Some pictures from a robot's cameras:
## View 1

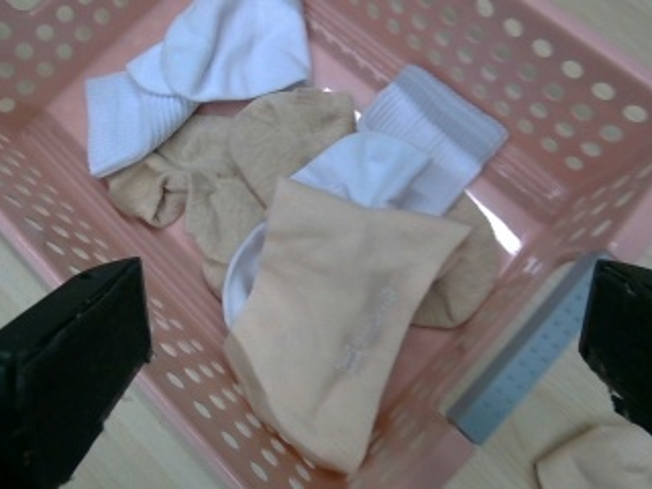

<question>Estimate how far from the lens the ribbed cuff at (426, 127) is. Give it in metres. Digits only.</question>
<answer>0.242</answer>
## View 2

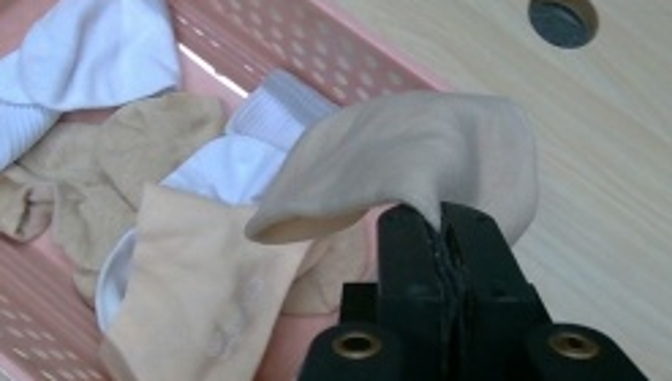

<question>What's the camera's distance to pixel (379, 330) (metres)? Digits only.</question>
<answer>0.074</answer>
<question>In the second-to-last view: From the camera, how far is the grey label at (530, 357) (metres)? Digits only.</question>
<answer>0.146</answer>
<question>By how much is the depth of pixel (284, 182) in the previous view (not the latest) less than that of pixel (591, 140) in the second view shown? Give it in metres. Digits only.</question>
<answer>0.164</answer>
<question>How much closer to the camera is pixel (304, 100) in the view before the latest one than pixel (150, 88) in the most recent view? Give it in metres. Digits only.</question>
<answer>0.101</answer>
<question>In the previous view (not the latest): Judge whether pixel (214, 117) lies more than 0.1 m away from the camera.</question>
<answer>Yes</answer>
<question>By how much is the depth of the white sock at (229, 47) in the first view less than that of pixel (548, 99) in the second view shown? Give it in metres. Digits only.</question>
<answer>0.120</answer>
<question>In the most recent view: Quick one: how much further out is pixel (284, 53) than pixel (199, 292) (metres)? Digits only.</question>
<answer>0.066</answer>
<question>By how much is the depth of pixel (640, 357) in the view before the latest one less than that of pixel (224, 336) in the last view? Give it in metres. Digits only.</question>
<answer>0.204</answer>
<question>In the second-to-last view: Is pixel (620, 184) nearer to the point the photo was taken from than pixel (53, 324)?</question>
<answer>No</answer>
